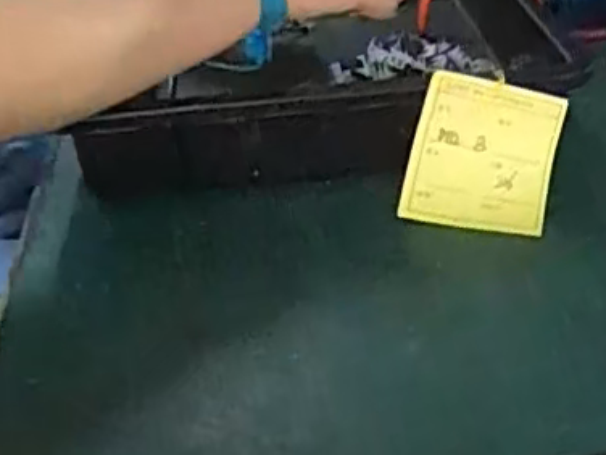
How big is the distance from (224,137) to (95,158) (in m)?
0.09

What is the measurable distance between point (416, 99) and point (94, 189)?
23.2 cm

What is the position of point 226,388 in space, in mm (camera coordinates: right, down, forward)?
(-40, 84, 493)

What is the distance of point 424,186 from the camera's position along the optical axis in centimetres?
61.9

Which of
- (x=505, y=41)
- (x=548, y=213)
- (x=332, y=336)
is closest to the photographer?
(x=332, y=336)

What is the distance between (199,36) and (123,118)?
7.6 centimetres

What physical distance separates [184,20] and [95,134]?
0.10 metres

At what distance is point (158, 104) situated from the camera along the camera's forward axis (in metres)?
0.61

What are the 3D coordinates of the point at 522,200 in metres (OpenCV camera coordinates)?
(0.151, -0.018, 0.623)

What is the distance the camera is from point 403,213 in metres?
0.63

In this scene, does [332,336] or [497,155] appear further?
[497,155]

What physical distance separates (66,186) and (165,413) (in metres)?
0.22

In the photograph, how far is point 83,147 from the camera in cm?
62.7

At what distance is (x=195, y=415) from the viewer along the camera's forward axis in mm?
487

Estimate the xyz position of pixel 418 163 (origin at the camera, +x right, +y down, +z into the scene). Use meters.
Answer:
(0.078, -0.043, 0.622)

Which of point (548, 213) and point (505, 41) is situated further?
point (505, 41)

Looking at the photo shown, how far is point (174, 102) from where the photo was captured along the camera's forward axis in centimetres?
60.5

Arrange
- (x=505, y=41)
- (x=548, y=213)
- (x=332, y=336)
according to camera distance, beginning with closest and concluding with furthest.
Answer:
(x=332, y=336) < (x=548, y=213) < (x=505, y=41)

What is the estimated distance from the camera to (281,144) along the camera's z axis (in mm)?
637

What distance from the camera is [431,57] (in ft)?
2.23

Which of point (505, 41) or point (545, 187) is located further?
point (505, 41)

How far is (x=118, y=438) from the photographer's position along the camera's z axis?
49.3cm

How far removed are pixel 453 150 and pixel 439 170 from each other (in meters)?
0.02
